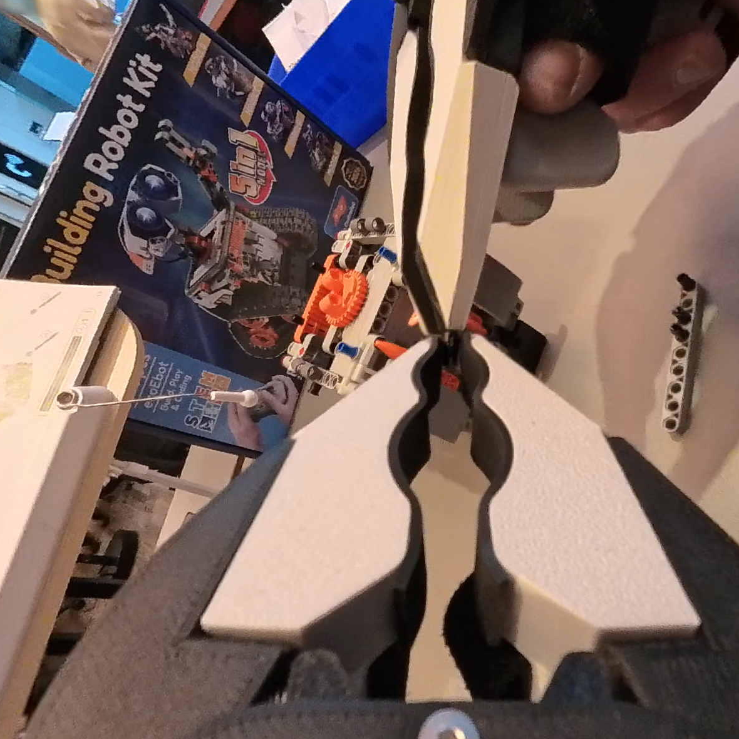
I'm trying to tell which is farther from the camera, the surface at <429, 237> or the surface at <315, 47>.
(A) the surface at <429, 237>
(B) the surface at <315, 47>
B
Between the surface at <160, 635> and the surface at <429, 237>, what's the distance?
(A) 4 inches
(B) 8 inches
A
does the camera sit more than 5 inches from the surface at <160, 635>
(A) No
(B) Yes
A
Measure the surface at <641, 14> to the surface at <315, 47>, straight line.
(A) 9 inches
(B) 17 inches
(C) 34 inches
B
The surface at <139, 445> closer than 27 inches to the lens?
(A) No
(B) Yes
A
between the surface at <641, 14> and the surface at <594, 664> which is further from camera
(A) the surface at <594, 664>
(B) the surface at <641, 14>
B
